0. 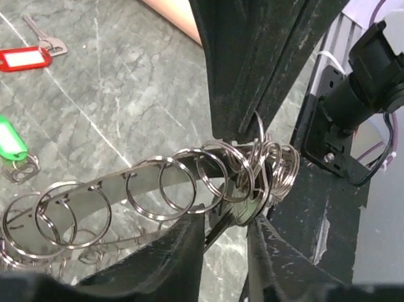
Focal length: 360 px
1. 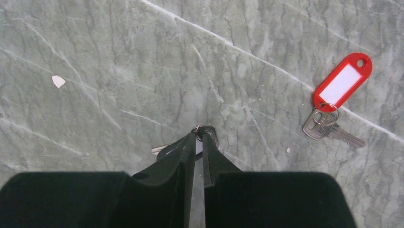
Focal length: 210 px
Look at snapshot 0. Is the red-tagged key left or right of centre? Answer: left
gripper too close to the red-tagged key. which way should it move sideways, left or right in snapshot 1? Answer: left
